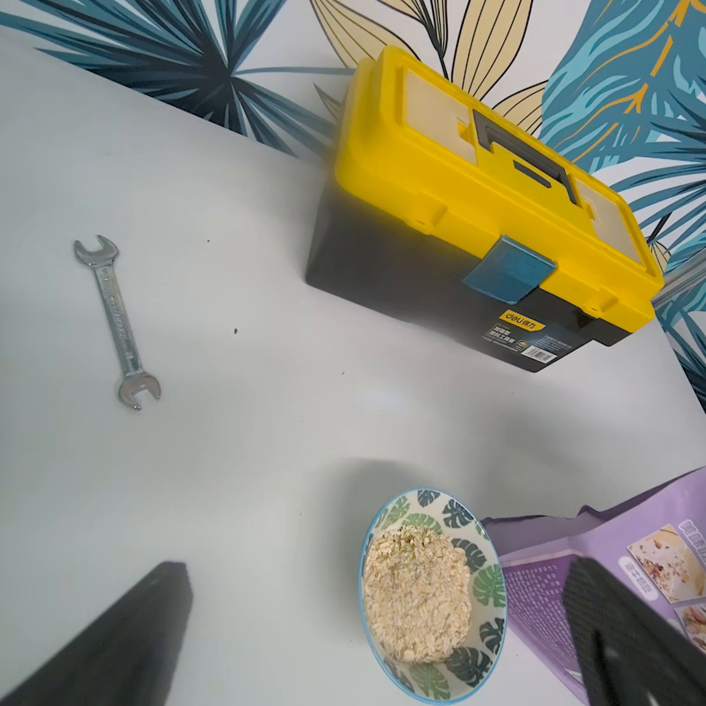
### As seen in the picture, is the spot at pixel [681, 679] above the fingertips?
no

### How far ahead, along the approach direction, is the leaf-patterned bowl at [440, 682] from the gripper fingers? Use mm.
77

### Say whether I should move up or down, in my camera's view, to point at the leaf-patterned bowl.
down

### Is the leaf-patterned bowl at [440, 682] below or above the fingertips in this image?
below

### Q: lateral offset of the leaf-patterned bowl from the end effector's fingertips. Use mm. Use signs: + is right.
43

